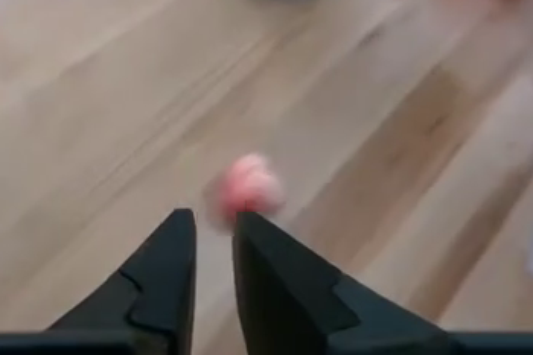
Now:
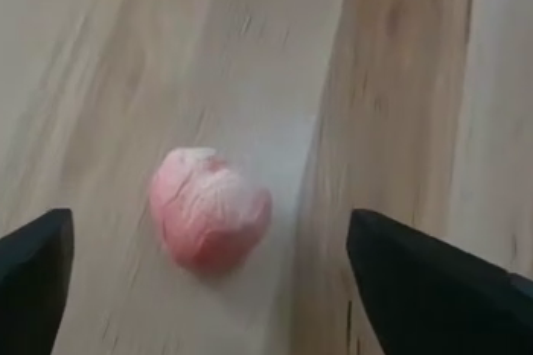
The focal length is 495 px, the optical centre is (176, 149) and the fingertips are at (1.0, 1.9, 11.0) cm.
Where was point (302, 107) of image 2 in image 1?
[321, 172]
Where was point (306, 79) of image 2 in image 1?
[330, 160]
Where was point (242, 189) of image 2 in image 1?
[276, 188]
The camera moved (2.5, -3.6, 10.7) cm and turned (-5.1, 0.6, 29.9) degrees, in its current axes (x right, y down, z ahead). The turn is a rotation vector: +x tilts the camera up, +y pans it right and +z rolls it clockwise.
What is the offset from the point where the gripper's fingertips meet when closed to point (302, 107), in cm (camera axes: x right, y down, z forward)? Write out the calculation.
In image 1: (321, 172)
Lens distortion: small
Corrected for the turn = (321, 172) rotated by (5.1, -0.6, -29.9) degrees = (297, 56)
Parallax in y = 56 - 107 = -51 px
Pixels from centre = 56 - 149 = -93 px
Depth = (focal length × move down - pixels from centre × move ahead) / parallax = (495 × (-3.6) - (-93) × 10.7) / (-51) = (-1782 - (-995.1)) / (-51) = -786.9 / (-51) = 15.4 cm
Right of the camera = (x - centre x) × depth / focal length = (302 - 176) × 15.4 / 495 = 3.9 cm
Down from the camera = (y - centre y) × depth / focal length = (107 - 149) × 15.4 / 495 = -1.3 cm
Offset = (right, down, depth) - fingertips = (3.9, -1.3, 15.4) - (1.0, 1.9, 11.0) = (2.9, -3.2, 4.4) cm
Would closing now pinch that exact spot? no
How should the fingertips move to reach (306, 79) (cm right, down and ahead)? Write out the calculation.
In image 1: (330, 160)
Lens distortion: small, but there's too little parallax to triangulate reliably
Estimated depth ≈ 15.9 cm
Right of the camera = (x - centre x) × depth / focal length = (306 - 176) × 15.9 / 495 = 4.2 cm
Down from the camera = (y - centre y) × depth / focal length = (79 - 149) × 15.9 / 495 = -2.2 cm
Offset = (right, down, depth) - fingertips = (4.2, -2.2, 15.9) - (1.0, 1.9, 11.0) = (3.2, -4.1, 4.9) cm
Would closing now pinch that exact spot? no
